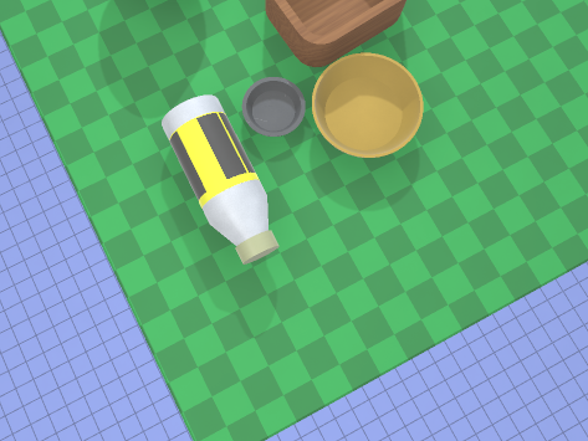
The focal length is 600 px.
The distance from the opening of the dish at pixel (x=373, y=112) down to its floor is 1.9 cm.
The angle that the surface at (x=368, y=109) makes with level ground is 0°.
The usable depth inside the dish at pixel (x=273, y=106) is 0.9 cm.
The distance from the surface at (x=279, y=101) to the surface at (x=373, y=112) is 7.7 cm.
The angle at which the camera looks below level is 79°.
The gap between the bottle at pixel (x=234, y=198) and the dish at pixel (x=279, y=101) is 1.5 cm.
